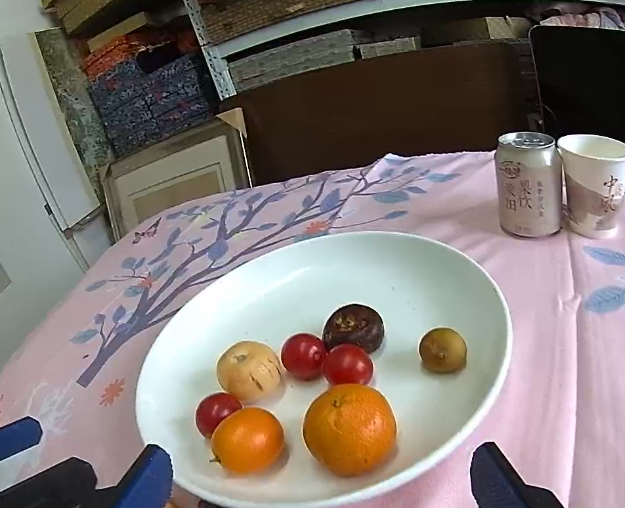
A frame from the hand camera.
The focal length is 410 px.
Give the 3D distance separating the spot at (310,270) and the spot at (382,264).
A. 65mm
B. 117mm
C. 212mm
A
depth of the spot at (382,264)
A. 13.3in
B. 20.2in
A
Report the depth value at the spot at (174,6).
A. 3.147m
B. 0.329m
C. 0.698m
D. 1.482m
D
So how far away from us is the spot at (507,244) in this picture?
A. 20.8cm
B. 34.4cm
B
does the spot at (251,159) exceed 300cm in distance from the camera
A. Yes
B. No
B
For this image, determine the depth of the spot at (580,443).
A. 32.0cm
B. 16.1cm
B
